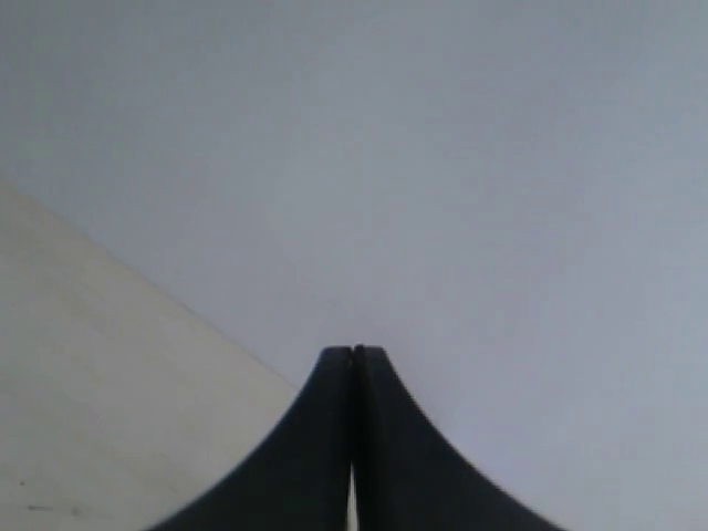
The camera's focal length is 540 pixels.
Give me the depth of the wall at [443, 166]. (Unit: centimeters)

62.0

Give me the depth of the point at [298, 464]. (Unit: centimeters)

7.2

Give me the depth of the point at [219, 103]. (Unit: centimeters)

60.1

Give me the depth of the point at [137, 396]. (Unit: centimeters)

49.7

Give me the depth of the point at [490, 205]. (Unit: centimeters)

63.4

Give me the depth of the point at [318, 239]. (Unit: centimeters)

65.4

